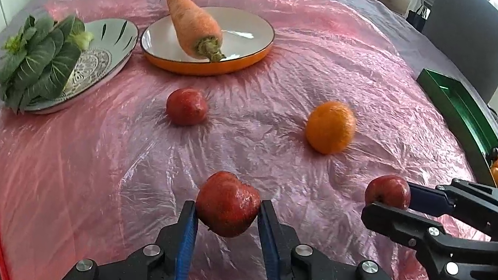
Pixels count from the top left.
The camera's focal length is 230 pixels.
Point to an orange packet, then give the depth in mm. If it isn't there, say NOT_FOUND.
NOT_FOUND

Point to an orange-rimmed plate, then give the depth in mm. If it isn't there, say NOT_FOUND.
(246, 54), 234 millimetres

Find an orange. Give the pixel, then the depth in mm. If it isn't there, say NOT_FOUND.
(329, 127), 163 millimetres

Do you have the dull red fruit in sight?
Yes.

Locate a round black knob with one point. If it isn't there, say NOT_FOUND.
NOT_FOUND

